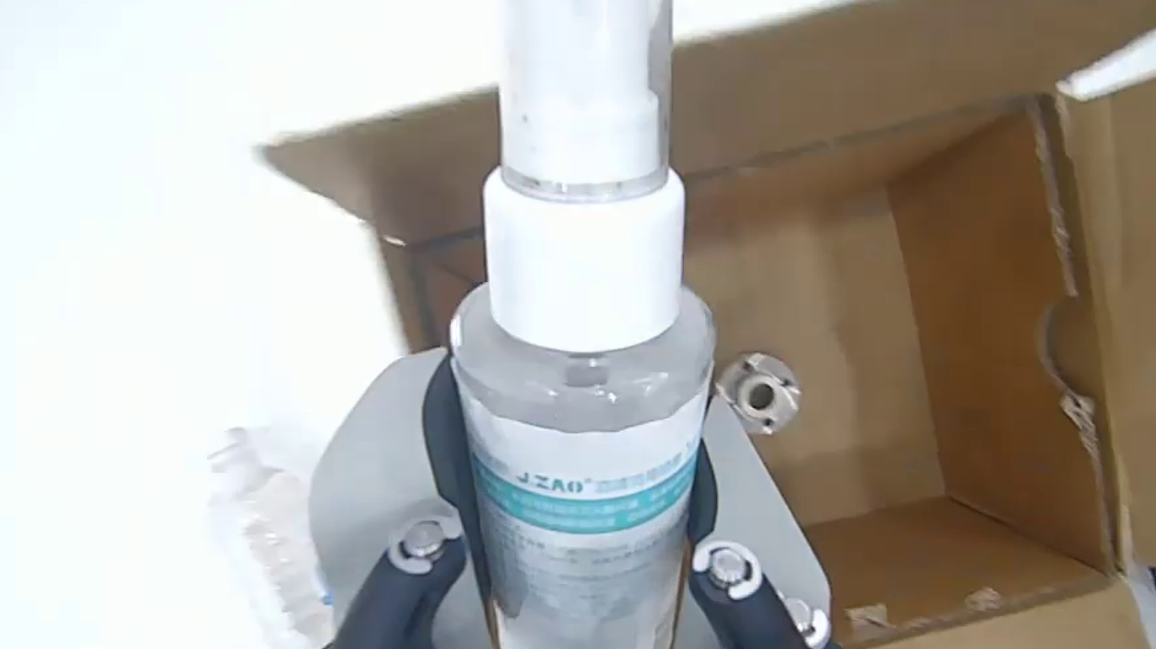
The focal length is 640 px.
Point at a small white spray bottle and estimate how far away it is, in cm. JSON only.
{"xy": [583, 352], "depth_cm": 9.4}
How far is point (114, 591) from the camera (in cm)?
47.8
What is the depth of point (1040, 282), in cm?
30.6
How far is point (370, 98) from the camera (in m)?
0.435
